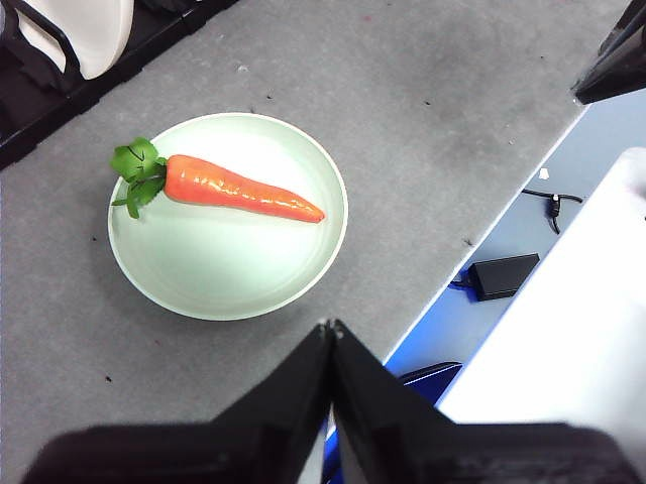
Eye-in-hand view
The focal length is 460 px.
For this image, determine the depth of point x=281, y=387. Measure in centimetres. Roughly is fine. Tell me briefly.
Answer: The distance between the lens and point x=281, y=387 is 9 centimetres.
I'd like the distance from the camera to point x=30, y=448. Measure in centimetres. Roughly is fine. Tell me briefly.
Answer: Point x=30, y=448 lies at roughly 33 centimetres from the camera.
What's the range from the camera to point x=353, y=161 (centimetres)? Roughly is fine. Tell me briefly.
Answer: Measured from the camera, point x=353, y=161 is 45 centimetres away.
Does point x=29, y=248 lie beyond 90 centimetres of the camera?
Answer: no
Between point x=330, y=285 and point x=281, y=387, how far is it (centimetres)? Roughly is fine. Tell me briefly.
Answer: The distance separating point x=281, y=387 and point x=330, y=285 is roughly 30 centimetres.
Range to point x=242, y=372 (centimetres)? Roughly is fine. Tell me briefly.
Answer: Measured from the camera, point x=242, y=372 is 36 centimetres away.
